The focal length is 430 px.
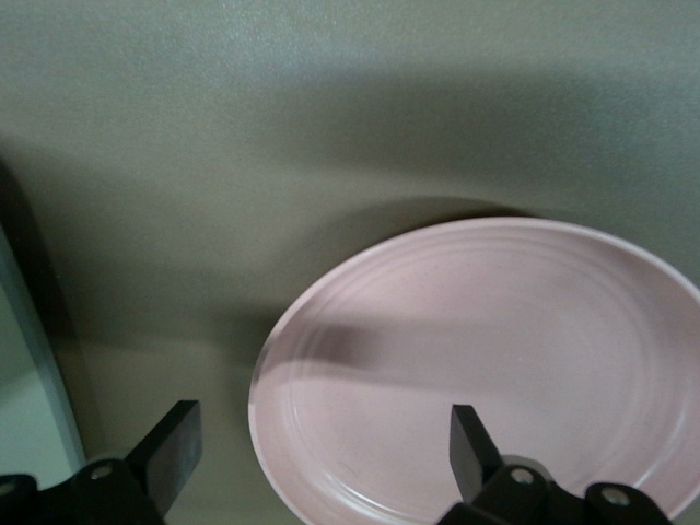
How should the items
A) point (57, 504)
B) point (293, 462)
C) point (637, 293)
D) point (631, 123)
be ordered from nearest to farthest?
point (57, 504) < point (631, 123) < point (637, 293) < point (293, 462)

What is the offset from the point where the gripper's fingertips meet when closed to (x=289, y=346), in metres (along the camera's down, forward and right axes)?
(-0.028, 0.021, -0.018)

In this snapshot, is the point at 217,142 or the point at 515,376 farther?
the point at 515,376

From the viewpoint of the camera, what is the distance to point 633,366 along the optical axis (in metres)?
0.185

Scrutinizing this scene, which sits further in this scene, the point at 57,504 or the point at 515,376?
the point at 515,376

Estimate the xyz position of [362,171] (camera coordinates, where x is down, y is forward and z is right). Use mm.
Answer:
(-36, 160, 3)

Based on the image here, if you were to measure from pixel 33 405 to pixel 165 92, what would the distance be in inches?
5.66

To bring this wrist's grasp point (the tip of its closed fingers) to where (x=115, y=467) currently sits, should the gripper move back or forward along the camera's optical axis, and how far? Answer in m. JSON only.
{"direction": "back", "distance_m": 0.056}

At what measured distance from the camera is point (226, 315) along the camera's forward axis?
191mm

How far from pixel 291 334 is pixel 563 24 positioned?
15.0cm

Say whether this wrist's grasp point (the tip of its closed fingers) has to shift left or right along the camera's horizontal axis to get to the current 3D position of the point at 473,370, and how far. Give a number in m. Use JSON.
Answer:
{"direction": "right", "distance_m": 0.064}

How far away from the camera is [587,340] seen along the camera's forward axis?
18.1 centimetres

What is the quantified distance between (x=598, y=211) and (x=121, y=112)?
0.183m

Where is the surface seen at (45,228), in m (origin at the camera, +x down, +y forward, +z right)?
(-0.017, 0.178, -0.131)

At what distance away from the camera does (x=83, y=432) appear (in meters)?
0.227

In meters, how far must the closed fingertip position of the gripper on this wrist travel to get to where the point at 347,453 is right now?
0.057

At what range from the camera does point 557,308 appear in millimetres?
177

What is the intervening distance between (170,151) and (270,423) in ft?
0.407

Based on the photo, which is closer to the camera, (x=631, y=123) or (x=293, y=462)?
(x=631, y=123)

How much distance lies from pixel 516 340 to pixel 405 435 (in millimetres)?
73

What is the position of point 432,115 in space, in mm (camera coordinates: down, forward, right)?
(-54, 150, 28)

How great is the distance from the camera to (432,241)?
161 mm

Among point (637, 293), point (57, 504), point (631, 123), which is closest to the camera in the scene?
point (57, 504)

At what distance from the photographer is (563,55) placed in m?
0.139

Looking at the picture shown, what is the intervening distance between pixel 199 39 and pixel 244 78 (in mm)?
19

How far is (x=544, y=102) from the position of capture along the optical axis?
14.6 cm

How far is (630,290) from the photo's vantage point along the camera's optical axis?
0.561 ft
